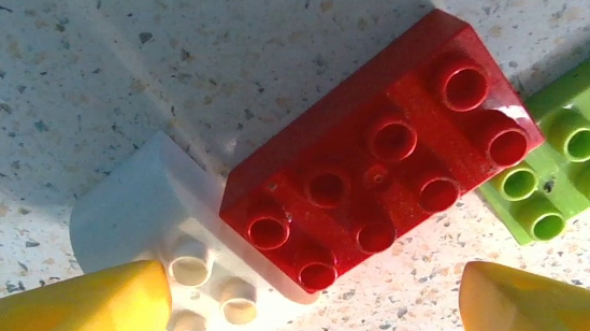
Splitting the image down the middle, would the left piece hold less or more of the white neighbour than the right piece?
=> more
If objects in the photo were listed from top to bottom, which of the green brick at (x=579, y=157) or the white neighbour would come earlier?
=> the green brick
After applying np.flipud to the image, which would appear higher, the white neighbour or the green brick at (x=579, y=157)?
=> the white neighbour
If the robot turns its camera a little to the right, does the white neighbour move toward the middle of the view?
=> no
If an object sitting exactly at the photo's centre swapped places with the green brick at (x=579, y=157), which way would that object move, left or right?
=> right
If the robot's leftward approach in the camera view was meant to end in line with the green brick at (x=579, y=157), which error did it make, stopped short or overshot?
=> overshot
